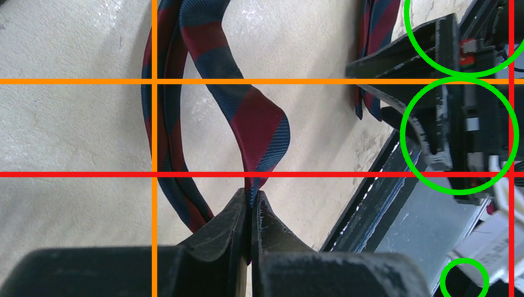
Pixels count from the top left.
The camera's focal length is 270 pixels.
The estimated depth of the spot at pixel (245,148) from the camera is 121 millimeters.
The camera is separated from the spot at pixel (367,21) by 253 millimeters.
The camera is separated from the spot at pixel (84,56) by 153 millimeters.
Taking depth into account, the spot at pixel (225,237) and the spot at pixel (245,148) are 49 millimeters apart.
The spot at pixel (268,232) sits 85 millimeters from the camera.
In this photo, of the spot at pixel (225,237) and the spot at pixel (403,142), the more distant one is the spot at pixel (403,142).
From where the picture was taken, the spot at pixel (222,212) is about 104 millimeters away.
